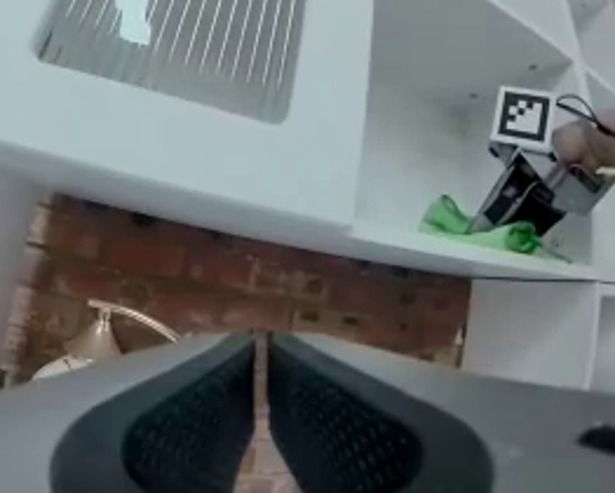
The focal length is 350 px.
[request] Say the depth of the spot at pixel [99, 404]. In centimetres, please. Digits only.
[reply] 6.8
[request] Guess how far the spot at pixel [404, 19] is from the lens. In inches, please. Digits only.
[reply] 16.5
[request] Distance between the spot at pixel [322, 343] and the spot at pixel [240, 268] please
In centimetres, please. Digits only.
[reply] 45.1
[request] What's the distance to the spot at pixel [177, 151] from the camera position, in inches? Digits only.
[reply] 7.9
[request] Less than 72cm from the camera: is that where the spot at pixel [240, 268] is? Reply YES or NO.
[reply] YES.
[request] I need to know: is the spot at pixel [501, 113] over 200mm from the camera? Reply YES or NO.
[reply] YES.
